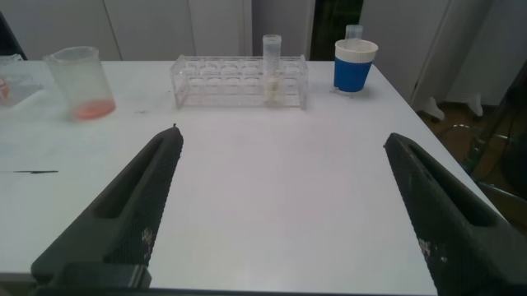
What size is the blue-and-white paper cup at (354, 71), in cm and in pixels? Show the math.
Actual span ≈ 9.7 cm
Opposite edges: (354, 91), (356, 39)
Span in the image = √((356 − 354)² + (91 − 39)²) = 52 px
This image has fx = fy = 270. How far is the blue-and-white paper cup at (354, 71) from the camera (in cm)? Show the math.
Distance from the camera = focal length × actual span ÷ span in the image = 270 × 9.7 ÷ 52 = 50.4 cm
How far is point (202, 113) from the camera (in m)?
0.475
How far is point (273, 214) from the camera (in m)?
0.304
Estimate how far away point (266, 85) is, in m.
0.473
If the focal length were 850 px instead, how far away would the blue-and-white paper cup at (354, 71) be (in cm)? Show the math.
Distance from the camera = focal length × actual span ÷ span in the image = 850 × 9.7 ÷ 52 = 158.6 cm
